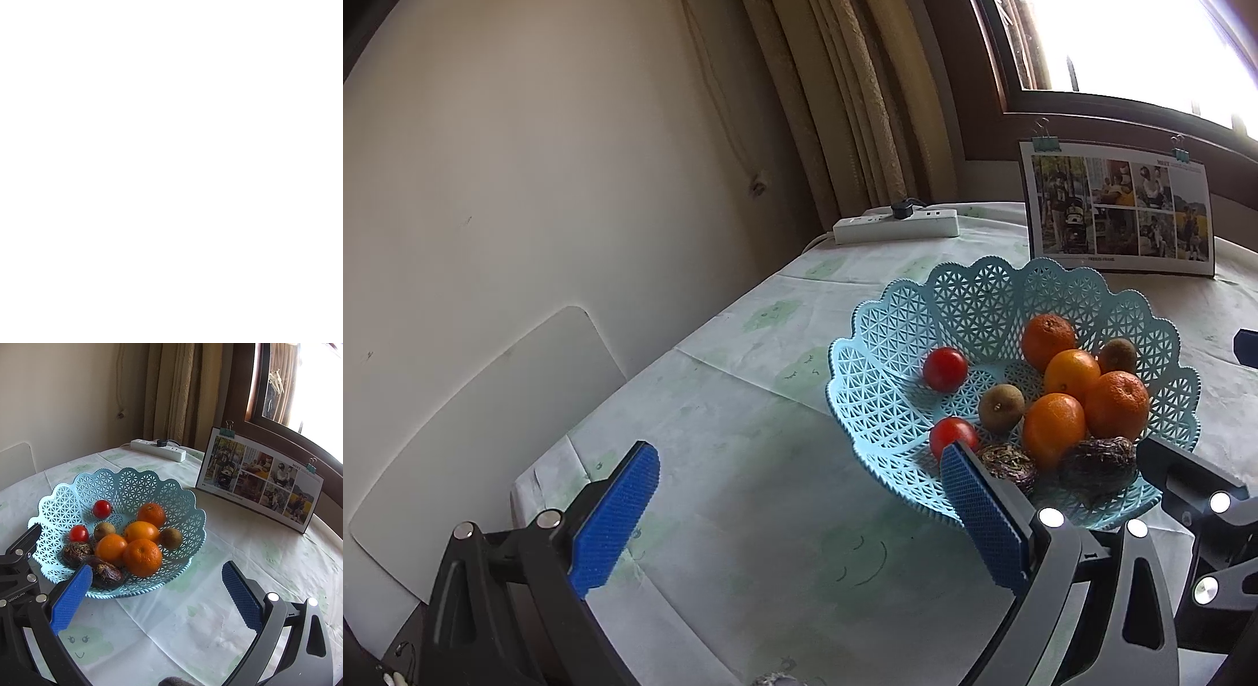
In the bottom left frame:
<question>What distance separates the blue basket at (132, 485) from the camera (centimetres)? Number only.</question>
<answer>26</answer>
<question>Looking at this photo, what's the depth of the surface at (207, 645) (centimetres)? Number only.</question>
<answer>12</answer>
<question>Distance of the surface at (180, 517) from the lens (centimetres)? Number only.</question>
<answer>22</answer>
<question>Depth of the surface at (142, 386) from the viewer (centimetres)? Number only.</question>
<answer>65</answer>
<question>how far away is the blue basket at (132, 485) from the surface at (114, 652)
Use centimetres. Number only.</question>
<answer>24</answer>
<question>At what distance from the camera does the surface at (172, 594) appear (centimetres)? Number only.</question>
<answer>16</answer>
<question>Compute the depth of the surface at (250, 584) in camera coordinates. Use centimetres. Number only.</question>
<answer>8</answer>
